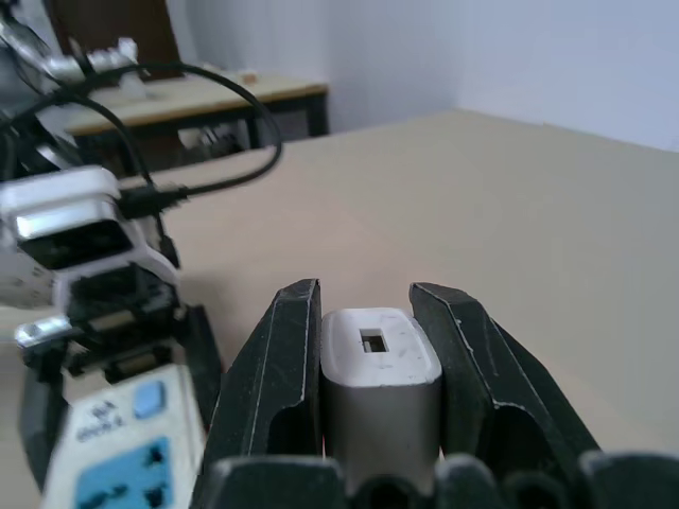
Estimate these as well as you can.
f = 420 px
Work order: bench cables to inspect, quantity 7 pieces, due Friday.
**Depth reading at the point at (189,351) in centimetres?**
I'd estimate 21.2 centimeters.

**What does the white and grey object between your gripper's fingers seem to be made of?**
It seems to be made of hard plastic.

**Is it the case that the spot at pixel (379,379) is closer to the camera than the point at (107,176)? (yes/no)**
Yes.

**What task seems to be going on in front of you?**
Two robot grippers are each holding an object above a table, perhaps to bring them together.

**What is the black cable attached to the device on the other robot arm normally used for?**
Carrying power or data

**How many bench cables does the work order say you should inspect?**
7 pieces

